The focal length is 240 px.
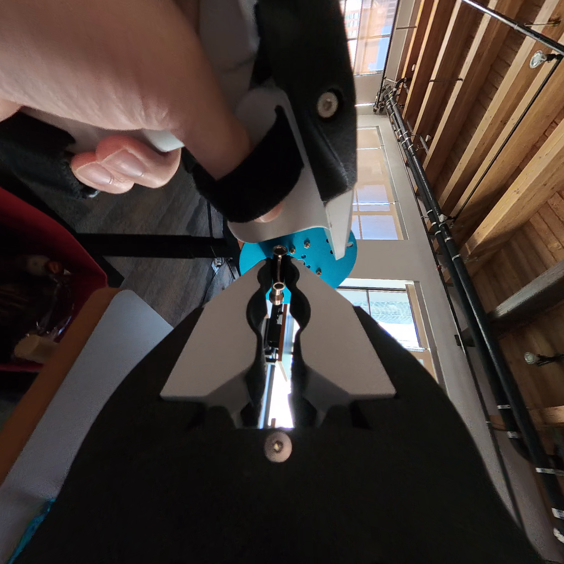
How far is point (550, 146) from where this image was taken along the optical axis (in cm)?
227.1

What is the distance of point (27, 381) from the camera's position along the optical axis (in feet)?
2.06

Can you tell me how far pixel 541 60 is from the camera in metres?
2.21

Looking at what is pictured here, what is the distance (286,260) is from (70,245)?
85.3cm

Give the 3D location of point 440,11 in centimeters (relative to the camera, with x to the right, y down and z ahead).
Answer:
(306.0, -522.5, 457.7)

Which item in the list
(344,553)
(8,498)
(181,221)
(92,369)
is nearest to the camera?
(344,553)

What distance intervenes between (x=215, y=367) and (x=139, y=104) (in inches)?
2.87

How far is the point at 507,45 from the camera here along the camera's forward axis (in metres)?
3.22

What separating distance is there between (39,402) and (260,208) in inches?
11.46

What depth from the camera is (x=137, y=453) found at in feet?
0.17

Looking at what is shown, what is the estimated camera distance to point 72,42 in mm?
48

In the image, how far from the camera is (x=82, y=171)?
8.4 cm

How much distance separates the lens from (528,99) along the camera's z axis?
2.51 meters

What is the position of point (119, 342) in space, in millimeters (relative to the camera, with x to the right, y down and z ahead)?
(-204, 76, 297)

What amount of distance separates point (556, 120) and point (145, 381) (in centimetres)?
425.0

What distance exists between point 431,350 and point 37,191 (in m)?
4.26

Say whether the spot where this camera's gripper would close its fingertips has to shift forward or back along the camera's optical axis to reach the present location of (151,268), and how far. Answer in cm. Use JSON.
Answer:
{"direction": "forward", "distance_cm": 124.4}

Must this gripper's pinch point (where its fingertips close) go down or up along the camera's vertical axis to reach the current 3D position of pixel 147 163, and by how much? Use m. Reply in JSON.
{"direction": "up", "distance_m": 0.031}

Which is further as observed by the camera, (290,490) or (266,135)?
(266,135)

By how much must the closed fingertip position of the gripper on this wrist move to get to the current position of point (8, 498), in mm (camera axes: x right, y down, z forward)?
(-220, 189, 39)

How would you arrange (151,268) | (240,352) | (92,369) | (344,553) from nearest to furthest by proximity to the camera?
(344,553) → (240,352) → (92,369) → (151,268)

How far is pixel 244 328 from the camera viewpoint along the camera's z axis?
0.281 ft

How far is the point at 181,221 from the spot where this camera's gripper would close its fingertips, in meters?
1.74

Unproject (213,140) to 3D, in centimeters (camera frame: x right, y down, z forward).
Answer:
(-2.0, -4.2, 7.1)

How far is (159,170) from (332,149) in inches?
2.62

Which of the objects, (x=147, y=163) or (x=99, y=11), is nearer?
(x=99, y=11)
